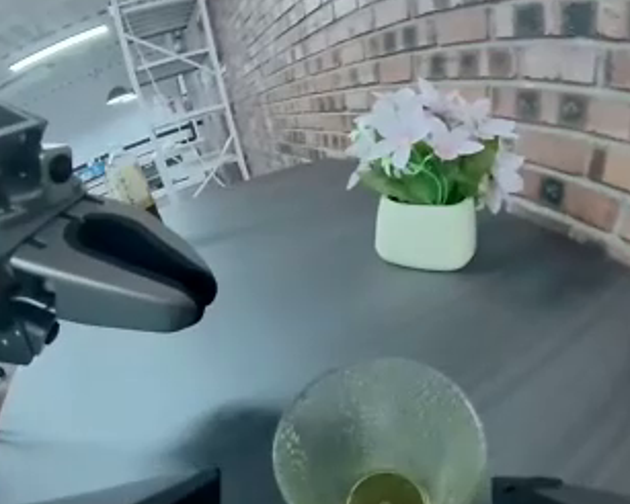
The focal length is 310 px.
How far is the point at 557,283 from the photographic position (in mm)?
289

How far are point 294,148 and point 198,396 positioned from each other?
4.197 feet

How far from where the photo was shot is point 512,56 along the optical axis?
0.38m

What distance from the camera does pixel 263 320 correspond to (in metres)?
0.33

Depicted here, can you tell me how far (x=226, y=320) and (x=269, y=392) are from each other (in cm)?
12.8

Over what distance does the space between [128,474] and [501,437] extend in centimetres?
28.7

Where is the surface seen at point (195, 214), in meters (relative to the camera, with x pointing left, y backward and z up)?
(0.293, -0.768, 0.099)

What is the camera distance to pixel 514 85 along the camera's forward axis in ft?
1.30

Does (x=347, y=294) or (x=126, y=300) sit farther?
(x=347, y=294)

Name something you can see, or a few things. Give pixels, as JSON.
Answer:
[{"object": "cup", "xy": [382, 453]}]

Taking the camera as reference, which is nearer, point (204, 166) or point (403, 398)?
point (403, 398)

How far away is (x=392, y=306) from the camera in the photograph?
1.015 ft

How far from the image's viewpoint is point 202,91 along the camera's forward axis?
3096 millimetres

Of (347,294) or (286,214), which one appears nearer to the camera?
(347,294)

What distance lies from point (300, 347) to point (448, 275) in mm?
191

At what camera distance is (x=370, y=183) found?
351 millimetres

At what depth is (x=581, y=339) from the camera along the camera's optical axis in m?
0.21

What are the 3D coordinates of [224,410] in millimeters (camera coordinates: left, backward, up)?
(78, -231, -128)
